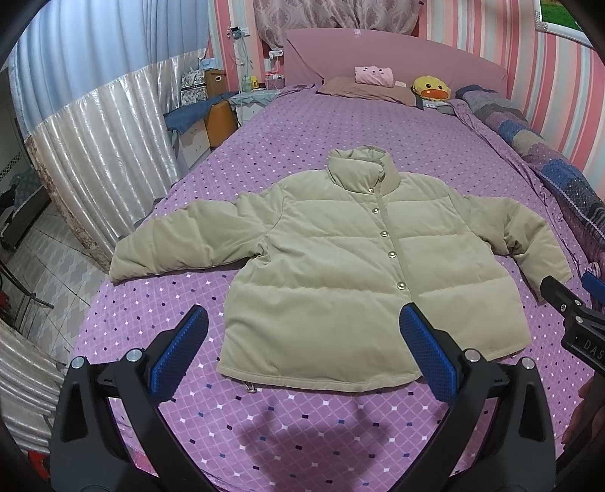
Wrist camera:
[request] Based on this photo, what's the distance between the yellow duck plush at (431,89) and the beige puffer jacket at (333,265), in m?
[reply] Looks like 1.683 m.
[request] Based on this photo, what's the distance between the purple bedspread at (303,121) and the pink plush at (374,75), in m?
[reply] Looks like 0.904 m.
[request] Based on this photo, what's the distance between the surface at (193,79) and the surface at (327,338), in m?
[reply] Looks like 1.951 m.
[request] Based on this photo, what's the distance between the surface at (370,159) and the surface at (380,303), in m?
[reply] Looks like 0.417 m.
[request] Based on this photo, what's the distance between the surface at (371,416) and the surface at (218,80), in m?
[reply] Looks like 2.220 m.
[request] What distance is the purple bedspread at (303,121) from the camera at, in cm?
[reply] The purple bedspread at (303,121) sits about 96.8 cm away.
